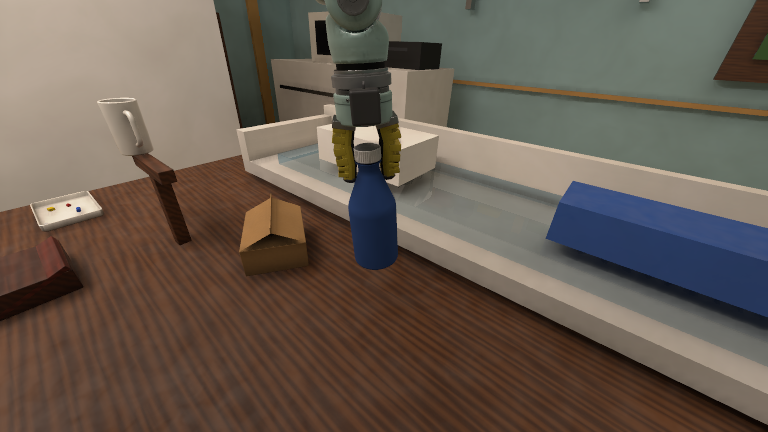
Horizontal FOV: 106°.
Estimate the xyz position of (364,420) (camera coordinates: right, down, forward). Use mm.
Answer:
(-28, 291, 414)

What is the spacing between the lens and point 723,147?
1.987 metres

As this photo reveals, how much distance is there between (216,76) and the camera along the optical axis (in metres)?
1.357

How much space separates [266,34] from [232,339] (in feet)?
14.658

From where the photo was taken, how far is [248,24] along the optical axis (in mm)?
3674

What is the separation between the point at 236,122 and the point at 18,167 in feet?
2.524

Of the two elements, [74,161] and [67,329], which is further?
[74,161]

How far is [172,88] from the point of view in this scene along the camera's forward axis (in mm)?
1244

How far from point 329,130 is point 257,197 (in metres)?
0.338

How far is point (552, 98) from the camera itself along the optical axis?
2.496m

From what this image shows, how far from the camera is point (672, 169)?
2.188 m

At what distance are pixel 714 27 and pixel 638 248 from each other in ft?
7.883

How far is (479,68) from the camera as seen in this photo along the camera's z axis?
9.094ft

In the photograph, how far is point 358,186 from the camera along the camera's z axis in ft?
1.248

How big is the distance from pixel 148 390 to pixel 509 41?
3114 millimetres

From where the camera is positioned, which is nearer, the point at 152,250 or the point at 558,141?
the point at 152,250

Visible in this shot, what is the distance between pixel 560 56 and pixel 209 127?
8.562ft

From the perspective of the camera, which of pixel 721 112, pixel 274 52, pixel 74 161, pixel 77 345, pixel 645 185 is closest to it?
pixel 77 345

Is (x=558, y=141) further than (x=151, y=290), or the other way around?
(x=558, y=141)

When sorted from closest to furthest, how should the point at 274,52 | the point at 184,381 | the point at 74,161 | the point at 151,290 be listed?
the point at 184,381, the point at 151,290, the point at 74,161, the point at 274,52

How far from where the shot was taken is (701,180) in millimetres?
667

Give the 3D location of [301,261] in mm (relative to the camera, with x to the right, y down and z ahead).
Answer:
(-194, 107, 684)

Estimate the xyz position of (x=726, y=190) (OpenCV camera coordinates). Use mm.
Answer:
(750, -56, 638)
